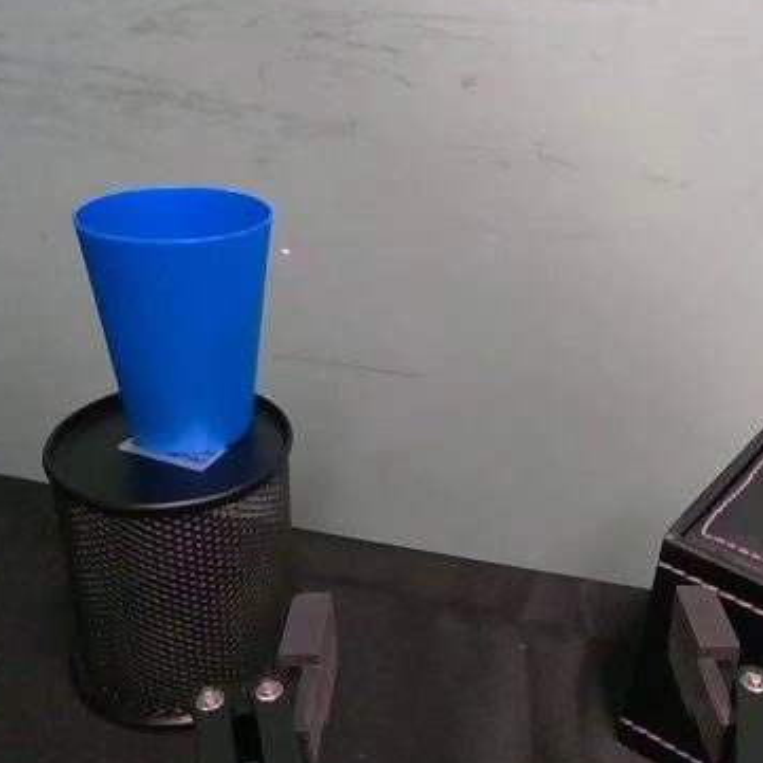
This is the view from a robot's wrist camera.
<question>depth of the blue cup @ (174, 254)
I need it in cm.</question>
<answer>24.7</answer>
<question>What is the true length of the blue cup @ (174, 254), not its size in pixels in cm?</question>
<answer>9.4</answer>
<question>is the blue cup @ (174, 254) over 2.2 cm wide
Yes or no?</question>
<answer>yes</answer>
